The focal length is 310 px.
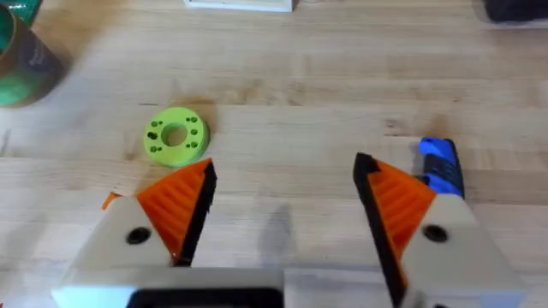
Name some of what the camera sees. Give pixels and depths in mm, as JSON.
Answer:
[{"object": "blue screwdriver", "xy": [441, 167], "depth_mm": 396}, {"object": "lime-green disc", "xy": [175, 135], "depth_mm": 463}]

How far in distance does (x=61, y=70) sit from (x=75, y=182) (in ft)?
0.666

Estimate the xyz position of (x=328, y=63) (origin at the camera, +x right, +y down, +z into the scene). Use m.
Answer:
(0.080, -0.136, 0.495)

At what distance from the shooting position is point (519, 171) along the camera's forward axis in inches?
16.70

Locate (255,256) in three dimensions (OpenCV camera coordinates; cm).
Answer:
(-2.9, 13.9, 40.8)

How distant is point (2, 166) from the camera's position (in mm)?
467

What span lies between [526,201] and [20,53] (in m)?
0.713

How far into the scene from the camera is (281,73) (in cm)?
49.4

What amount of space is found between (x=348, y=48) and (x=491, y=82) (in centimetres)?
21.8

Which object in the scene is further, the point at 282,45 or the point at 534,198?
the point at 282,45

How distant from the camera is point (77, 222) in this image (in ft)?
1.423

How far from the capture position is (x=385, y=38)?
50.5 centimetres

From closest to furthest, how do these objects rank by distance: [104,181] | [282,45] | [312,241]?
1. [312,241]
2. [104,181]
3. [282,45]

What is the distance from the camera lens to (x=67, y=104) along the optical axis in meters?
0.497

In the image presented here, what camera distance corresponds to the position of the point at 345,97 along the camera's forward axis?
18.68 inches

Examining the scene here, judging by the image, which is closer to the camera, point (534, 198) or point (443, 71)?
point (534, 198)

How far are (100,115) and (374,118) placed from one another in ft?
1.375

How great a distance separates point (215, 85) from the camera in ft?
1.619
